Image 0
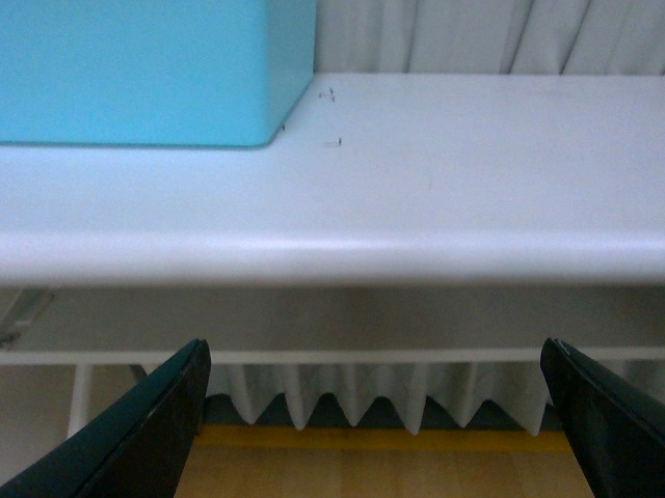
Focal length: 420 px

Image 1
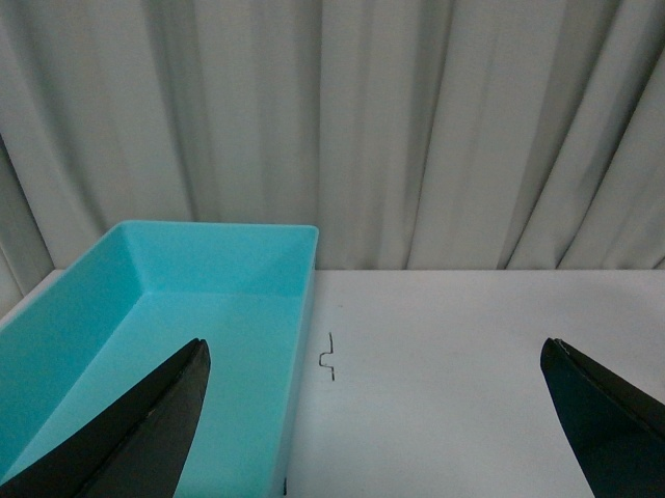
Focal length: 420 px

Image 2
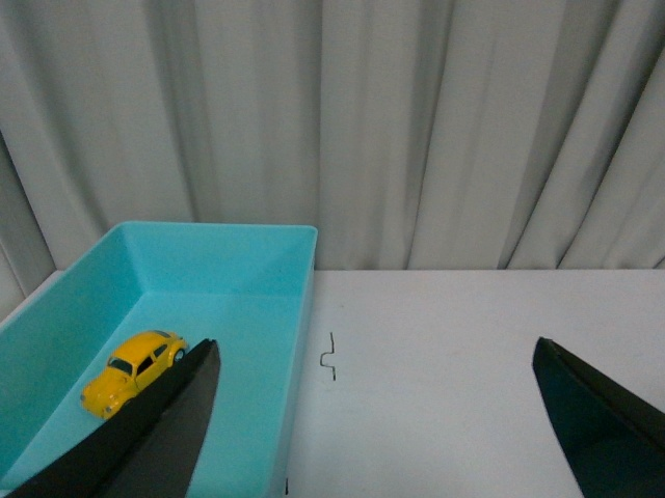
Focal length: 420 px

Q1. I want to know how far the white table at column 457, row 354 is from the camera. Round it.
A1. 0.46m

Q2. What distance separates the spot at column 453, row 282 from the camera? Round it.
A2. 0.57m

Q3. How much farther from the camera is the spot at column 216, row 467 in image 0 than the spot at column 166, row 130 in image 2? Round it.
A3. 0.37m

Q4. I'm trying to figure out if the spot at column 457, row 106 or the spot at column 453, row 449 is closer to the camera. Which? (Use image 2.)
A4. the spot at column 453, row 449

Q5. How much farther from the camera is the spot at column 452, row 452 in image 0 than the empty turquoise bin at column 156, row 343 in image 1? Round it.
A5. 0.40m

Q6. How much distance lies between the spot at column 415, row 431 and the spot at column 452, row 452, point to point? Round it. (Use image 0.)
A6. 0.09m

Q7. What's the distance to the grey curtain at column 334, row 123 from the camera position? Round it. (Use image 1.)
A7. 0.47m

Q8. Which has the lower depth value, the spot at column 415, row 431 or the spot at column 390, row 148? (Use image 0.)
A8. the spot at column 390, row 148

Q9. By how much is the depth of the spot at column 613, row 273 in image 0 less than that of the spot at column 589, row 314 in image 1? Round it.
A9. 0.30m

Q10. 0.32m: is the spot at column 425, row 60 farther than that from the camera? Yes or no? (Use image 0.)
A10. yes

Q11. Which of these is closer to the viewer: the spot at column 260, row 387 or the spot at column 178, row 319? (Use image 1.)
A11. the spot at column 260, row 387

